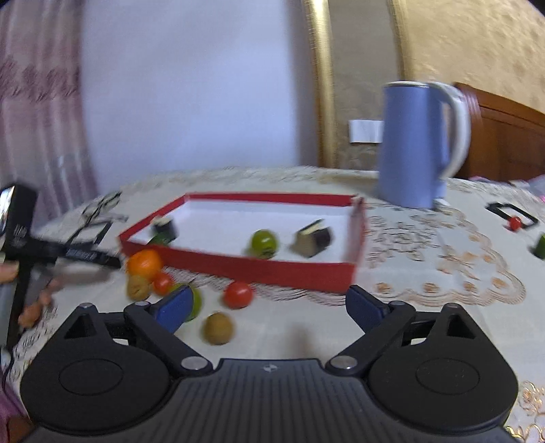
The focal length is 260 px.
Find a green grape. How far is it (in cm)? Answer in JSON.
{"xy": [264, 243], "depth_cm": 28.4}
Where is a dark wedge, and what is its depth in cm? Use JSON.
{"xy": [313, 239], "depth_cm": 27.9}
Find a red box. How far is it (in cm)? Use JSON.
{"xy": [307, 273], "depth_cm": 22.9}
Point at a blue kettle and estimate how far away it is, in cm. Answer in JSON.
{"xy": [414, 143], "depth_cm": 36.7}
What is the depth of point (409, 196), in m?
0.40
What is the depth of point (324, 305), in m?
0.22
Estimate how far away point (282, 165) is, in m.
1.05
